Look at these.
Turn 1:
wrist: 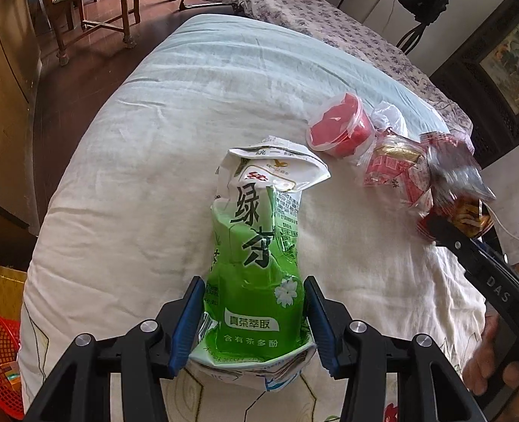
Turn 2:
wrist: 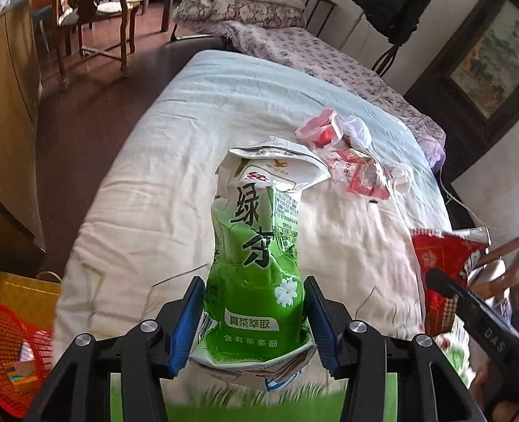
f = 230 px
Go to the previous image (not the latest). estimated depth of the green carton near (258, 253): 3.6 in
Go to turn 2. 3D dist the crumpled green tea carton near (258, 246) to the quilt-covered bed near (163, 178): 5.3 in
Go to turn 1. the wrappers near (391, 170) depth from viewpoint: 6.2 in
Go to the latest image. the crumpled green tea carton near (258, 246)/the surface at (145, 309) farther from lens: The surface at (145, 309)
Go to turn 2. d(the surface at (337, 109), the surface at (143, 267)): 13.6 in
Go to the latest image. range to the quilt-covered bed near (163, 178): 7.4 in
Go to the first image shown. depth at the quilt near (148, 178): 5.3 in
